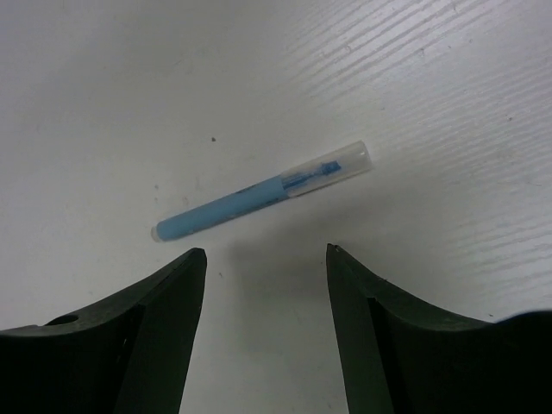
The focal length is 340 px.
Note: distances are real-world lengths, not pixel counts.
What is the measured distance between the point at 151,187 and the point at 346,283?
12.8 cm

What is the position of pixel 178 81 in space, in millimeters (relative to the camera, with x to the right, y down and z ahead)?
(-49, -63, 167)

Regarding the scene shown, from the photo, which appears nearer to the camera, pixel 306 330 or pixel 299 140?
pixel 299 140

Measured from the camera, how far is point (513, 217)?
0.137m

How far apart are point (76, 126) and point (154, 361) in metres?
0.160

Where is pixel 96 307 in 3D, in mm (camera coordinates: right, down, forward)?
(-45, 24, 84)

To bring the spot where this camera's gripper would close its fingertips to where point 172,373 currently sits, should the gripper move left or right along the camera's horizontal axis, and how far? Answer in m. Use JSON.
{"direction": "left", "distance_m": 0.026}

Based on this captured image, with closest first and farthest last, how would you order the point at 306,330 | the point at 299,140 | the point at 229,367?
1. the point at 299,140
2. the point at 306,330
3. the point at 229,367

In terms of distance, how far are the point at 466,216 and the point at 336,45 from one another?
0.294 ft

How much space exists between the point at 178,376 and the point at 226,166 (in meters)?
0.098

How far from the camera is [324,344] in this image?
0.178 metres

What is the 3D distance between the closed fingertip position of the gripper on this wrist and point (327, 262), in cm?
2.8

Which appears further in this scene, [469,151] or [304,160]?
[304,160]

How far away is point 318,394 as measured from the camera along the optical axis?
0.616ft

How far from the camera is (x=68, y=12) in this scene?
0.177 meters

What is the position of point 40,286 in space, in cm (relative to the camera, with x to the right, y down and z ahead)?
(-16.8, 5.5, 23.9)

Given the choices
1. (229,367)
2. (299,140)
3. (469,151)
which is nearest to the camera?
(469,151)

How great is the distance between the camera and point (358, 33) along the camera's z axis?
0.138 meters

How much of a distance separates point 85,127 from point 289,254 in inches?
5.33

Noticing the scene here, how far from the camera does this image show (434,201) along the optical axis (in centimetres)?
14.5

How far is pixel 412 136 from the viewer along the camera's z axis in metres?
0.141

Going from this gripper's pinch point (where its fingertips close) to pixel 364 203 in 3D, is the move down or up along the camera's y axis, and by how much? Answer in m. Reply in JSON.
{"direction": "up", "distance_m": 0.022}

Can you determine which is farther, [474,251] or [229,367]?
[229,367]

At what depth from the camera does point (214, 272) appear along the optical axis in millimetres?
189

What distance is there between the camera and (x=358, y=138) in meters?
0.148

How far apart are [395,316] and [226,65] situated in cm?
13.4

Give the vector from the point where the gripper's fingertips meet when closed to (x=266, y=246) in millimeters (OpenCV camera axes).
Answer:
(0, 0, 25)
